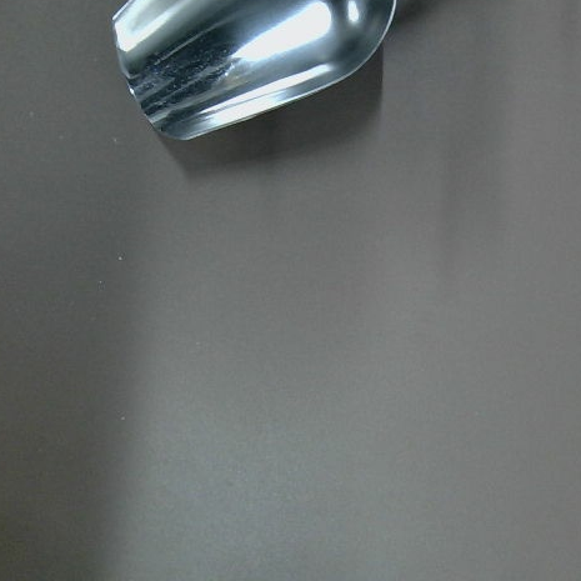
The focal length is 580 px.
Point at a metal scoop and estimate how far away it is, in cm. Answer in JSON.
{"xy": [216, 53], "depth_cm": 28.9}
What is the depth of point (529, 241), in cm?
34.0
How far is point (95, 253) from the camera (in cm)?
31.0
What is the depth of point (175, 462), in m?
0.320
